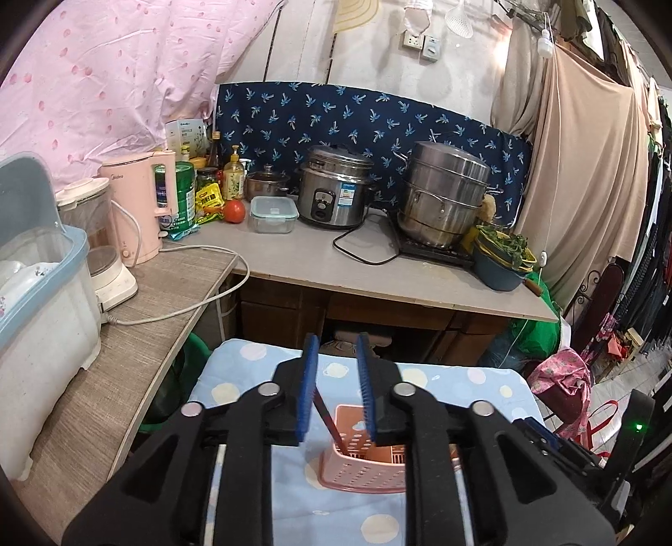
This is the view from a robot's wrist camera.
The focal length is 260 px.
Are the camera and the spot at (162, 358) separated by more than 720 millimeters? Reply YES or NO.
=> NO.
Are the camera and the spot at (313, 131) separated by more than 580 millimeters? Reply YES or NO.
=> YES.
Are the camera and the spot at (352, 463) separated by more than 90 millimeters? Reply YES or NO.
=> YES.
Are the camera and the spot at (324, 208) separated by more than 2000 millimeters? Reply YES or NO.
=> NO.
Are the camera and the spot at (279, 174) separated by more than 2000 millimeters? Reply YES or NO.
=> NO.
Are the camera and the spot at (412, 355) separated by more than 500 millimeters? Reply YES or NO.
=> YES.
